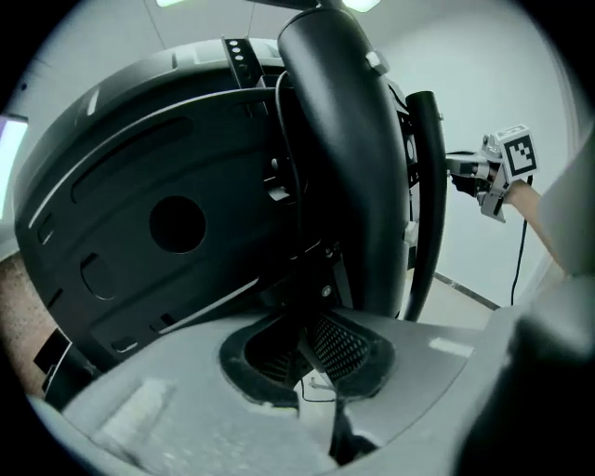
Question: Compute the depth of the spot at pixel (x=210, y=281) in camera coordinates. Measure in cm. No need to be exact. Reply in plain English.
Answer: 7 cm.

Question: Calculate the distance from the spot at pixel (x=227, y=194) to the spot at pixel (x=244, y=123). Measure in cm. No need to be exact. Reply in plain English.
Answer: 4 cm

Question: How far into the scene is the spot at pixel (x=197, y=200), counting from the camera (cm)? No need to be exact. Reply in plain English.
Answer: Roughly 6 cm from the viewpoint.

